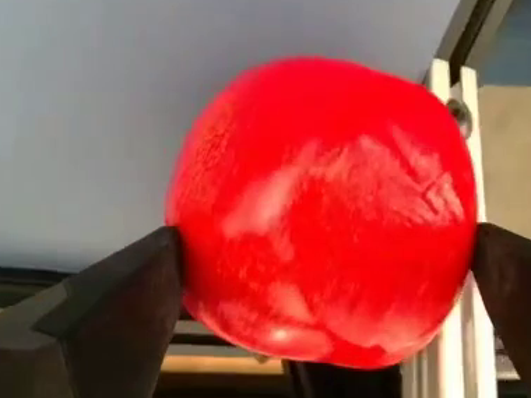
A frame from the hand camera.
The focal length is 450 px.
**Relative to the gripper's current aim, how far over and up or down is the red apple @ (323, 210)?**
Left by 0.2 centimetres, then up by 1.7 centimetres

